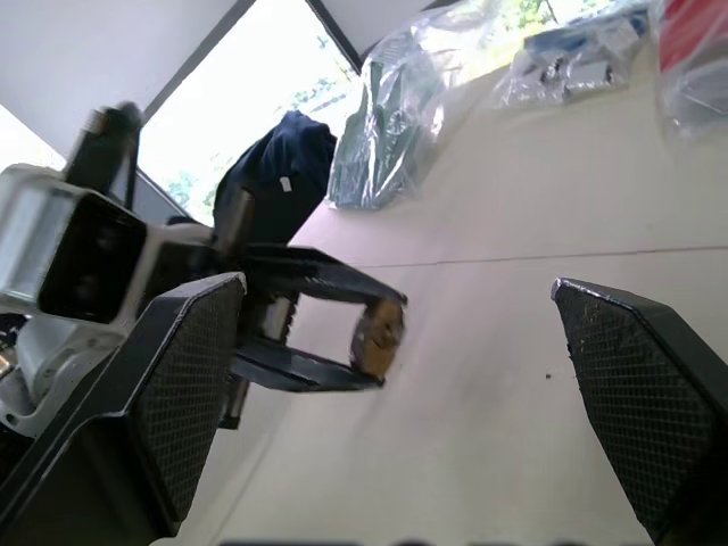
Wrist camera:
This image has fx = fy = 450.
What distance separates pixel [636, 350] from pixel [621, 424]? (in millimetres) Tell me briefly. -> Best guess: 14 mm.
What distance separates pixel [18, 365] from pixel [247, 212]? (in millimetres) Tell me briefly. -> Best guess: 155 mm.
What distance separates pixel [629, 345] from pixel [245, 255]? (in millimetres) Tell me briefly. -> Best guess: 138 mm.
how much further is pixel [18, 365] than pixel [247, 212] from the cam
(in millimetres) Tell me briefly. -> Looks like 47 mm.
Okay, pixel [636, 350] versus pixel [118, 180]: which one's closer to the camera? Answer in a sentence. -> Pixel [636, 350] is in front.
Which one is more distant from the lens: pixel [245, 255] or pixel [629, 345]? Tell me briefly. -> Pixel [245, 255], by depth.
